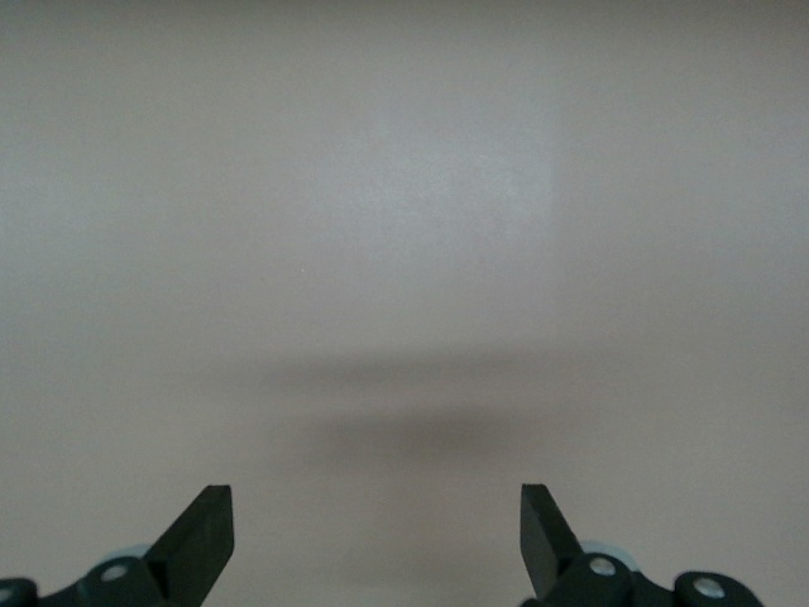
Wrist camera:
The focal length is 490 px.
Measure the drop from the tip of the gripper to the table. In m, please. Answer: I'd estimate 0.376 meters.
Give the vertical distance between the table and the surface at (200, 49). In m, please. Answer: Its height is 0.000 meters.
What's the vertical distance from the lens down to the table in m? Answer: The camera is at 0.533 meters.
